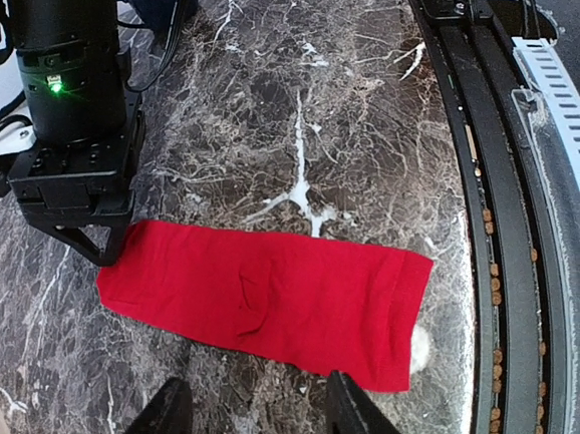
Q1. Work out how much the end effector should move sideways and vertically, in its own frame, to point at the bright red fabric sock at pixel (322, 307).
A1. 4.0 centimetres right and 4.6 centimetres down

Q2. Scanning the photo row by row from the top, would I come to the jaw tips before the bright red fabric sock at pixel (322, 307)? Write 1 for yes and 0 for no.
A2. 0

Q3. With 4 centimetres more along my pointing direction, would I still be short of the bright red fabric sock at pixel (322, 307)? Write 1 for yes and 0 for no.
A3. 1

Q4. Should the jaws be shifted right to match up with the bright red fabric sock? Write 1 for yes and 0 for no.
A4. 1

